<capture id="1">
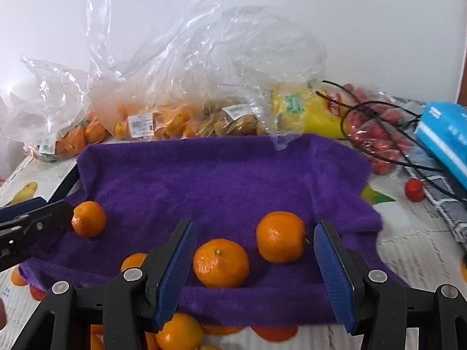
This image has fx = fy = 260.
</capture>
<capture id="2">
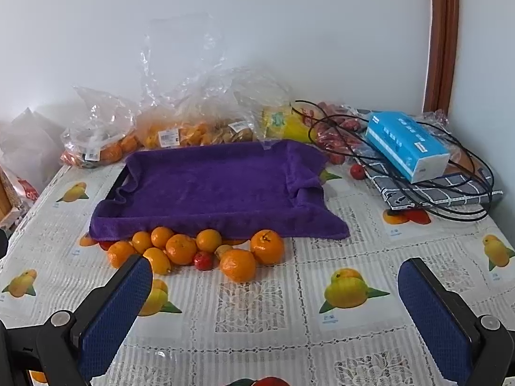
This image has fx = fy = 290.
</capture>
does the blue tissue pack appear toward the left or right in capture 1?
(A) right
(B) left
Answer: A
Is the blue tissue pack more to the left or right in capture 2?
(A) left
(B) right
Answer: B
